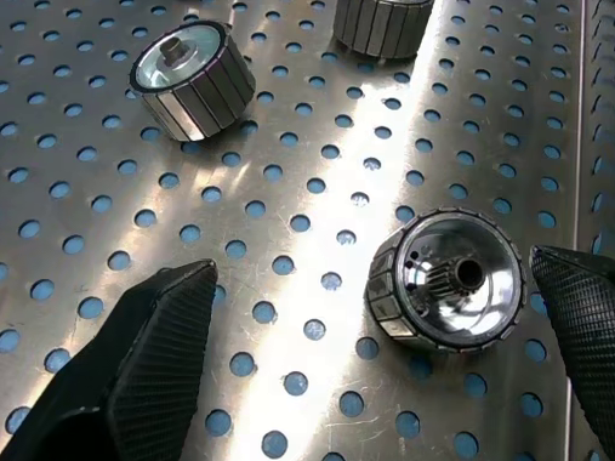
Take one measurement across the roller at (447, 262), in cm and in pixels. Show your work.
True size ≈ 3.2 cm
Opposite edges: (437, 347), (455, 209)
Apparent size = √((455 - 437)² + (347 - 209)²) = 139 px
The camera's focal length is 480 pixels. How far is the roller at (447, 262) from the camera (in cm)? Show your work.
Distance = focal length × true size / apparent size = 480 × 3.2 / 139 = 11.1 cm
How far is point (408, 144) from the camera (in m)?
0.158
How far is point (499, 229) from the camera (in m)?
0.113
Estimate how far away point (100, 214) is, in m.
0.136
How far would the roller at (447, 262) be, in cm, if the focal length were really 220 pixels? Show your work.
Distance = focal length × true size / apparent size = 220 × 3.2 / 139 = 5.1 cm
